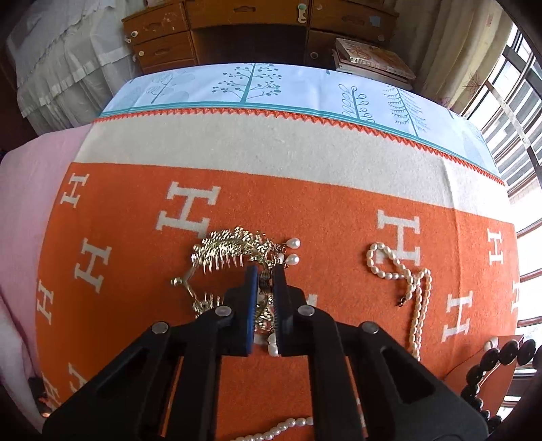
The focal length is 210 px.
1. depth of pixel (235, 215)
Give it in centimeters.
It's roughly 15 centimeters from the lens.
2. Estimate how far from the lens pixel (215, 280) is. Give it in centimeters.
Pixel (215, 280) sits about 13 centimeters away.
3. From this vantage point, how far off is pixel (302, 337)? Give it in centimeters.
Depth: 7 centimeters.
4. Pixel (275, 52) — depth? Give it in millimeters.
706 millimeters.
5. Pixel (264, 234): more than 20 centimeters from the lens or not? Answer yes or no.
No.
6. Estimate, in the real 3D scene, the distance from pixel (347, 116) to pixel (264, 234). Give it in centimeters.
Somewhere around 15 centimeters.
